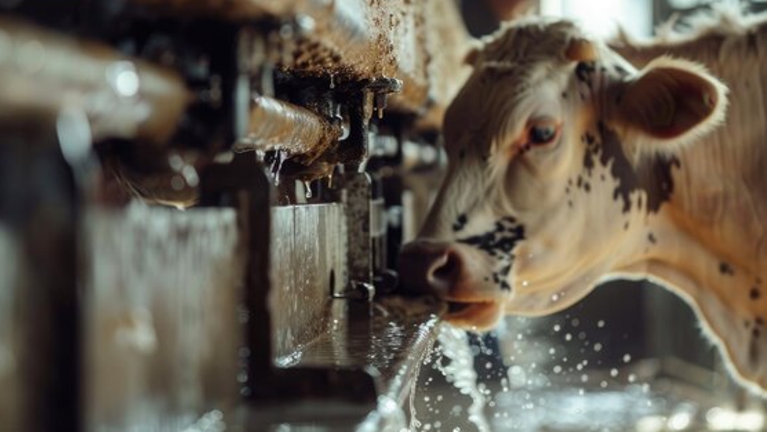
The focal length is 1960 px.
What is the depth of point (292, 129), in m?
2.088
